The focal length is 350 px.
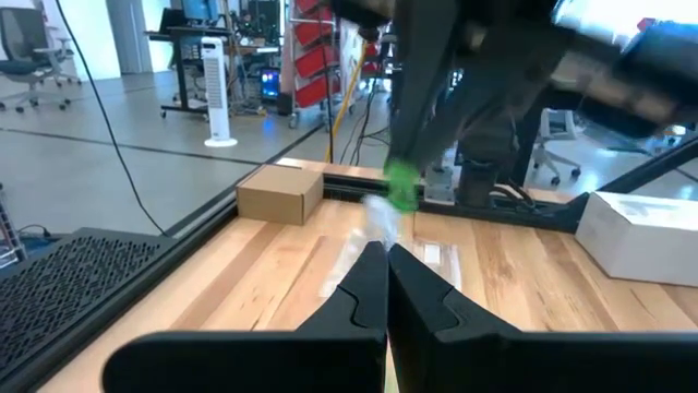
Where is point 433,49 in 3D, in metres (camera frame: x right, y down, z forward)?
(0.035, -0.064, 0.151)

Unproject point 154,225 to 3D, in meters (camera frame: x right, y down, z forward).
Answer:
(-1.075, 0.139, 1.911)

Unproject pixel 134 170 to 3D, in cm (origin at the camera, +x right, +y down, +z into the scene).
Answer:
(-161.9, -21.6, 261.5)

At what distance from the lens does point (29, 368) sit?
26.9cm

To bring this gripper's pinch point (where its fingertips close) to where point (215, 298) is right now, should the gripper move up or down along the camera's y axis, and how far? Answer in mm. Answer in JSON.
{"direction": "down", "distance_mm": 86}

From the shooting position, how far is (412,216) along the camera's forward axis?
22.56 inches

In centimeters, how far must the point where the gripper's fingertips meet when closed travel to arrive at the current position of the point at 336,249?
37.3

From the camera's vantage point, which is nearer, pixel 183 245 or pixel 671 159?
pixel 183 245

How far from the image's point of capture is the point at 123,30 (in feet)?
15.508

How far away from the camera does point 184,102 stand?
12.711ft

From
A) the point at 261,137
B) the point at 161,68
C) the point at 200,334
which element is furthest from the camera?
the point at 161,68

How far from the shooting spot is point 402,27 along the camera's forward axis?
16.6 centimetres

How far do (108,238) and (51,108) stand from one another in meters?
4.771

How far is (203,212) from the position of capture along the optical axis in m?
2.082

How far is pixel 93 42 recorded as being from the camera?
14.934ft

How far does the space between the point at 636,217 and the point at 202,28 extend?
397.1cm

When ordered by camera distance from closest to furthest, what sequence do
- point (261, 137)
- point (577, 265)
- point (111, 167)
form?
1. point (577, 265)
2. point (111, 167)
3. point (261, 137)

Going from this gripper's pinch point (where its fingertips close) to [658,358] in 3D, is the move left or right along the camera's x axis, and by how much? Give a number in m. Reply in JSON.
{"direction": "right", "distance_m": 0.021}

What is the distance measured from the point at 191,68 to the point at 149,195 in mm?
2159

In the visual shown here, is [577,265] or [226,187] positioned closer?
[577,265]

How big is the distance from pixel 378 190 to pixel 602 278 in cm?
34.8

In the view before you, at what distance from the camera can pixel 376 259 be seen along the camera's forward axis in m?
0.091

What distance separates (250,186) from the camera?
0.526 m

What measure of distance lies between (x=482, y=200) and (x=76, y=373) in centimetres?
54.3

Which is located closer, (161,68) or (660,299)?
(660,299)

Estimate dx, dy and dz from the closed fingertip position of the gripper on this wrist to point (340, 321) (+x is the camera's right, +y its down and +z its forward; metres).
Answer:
(-0.012, 0.002, -0.049)

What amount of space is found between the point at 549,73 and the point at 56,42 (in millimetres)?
6037
